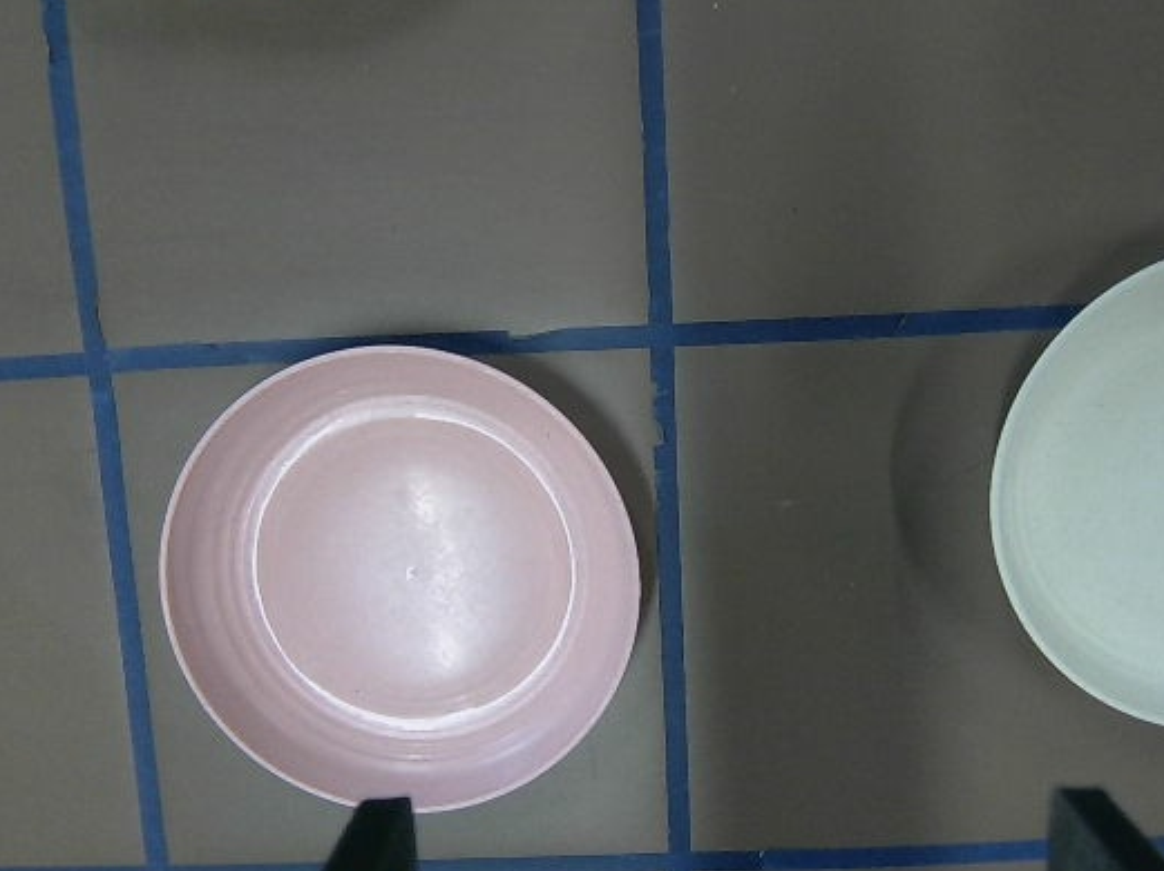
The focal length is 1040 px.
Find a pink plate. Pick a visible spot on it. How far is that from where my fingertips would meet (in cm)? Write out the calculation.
Where the fingertips would meet: at (725, 815), depth ≈ 16.0 cm
Pink plate: at (403, 568), depth ≈ 45.8 cm
Forward = object depth - fingertip depth = 45.8 - 16.0 = 29.8 cm
Right of the fingertips ≈ -11.9 cm
Down from the fingertips ≈ -0.3 cm
Distance = √(forward² + right² + down²) = √(29.8² + (-11.9)² + (-0.3)²) = 32.1 cm
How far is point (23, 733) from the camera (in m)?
0.478
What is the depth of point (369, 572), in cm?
45.9
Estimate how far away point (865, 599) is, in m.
0.457
